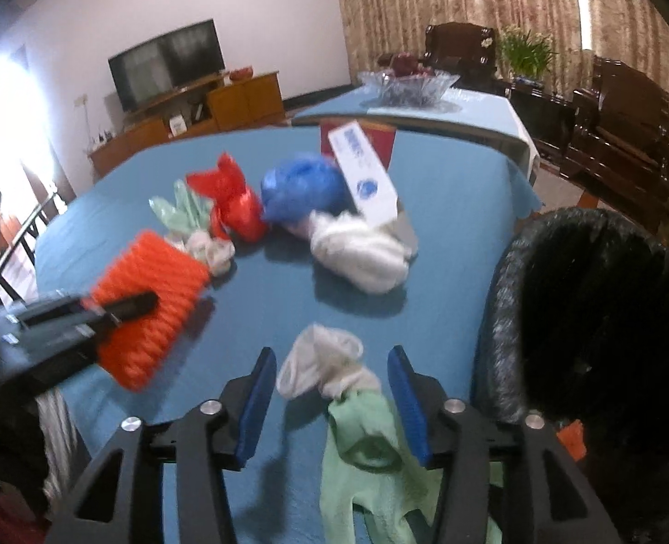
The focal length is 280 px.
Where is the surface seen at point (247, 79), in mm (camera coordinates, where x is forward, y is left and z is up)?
(2324, 893, 2010)

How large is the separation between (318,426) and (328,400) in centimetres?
1.6

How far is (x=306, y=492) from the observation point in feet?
0.364

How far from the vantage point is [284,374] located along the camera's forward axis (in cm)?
13.6

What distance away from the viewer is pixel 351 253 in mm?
176

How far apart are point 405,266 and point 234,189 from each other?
0.173m

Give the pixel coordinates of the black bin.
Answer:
[607,312]

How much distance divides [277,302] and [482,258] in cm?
17.0

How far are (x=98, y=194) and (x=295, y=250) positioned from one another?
78.4 cm

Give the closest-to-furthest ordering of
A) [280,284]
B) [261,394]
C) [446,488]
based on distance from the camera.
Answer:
1. [446,488]
2. [261,394]
3. [280,284]

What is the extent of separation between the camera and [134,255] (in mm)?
159

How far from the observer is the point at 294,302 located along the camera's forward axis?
20.7cm

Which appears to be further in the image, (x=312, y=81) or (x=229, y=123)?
(x=312, y=81)

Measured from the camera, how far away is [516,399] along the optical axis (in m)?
0.102

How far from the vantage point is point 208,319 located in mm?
205

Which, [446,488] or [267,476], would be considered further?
[267,476]

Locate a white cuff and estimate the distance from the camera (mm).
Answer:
(351,380), 137 mm

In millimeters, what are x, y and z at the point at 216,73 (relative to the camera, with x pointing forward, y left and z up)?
(2176, 1201, 2049)

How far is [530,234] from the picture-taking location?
178 millimetres
